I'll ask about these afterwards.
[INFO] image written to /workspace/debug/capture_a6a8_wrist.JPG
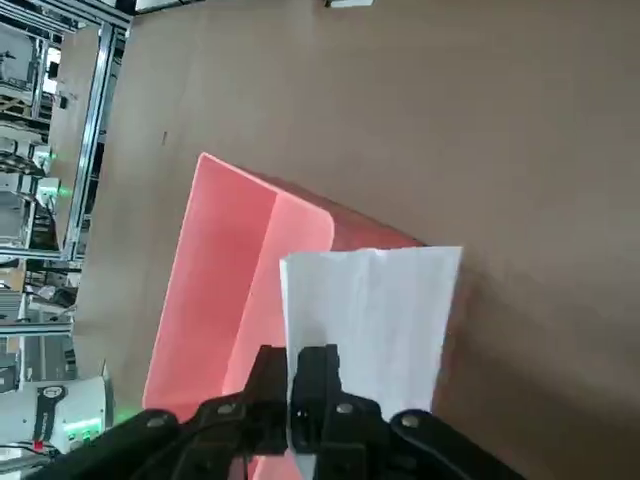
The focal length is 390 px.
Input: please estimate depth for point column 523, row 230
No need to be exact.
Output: approximately 0.25 m
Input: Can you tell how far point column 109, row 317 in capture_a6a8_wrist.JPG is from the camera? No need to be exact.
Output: approximately 1.07 m
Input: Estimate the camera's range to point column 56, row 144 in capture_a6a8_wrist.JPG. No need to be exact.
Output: approximately 2.81 m
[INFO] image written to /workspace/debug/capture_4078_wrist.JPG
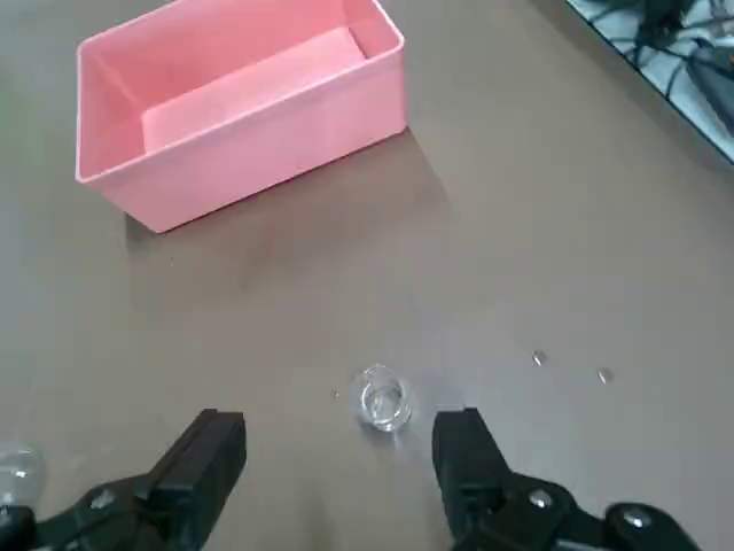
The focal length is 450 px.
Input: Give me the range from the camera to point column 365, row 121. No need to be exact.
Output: approximately 0.44 m
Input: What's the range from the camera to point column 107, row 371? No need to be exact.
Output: approximately 0.42 m
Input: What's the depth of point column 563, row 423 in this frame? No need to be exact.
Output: approximately 0.32 m
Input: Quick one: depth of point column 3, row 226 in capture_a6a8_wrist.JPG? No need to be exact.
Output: approximately 4.72 m
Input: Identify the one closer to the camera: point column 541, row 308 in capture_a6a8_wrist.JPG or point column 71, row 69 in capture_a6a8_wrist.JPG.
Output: point column 541, row 308 in capture_a6a8_wrist.JPG
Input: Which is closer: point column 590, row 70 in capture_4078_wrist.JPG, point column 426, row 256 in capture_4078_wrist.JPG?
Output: point column 426, row 256 in capture_4078_wrist.JPG
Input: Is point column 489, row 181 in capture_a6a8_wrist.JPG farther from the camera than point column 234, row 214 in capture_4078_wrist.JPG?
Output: no
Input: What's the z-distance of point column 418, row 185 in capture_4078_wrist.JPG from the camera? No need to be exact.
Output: approximately 0.44 m
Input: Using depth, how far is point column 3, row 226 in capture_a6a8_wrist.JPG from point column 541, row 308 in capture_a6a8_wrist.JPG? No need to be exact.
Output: approximately 6.06 m
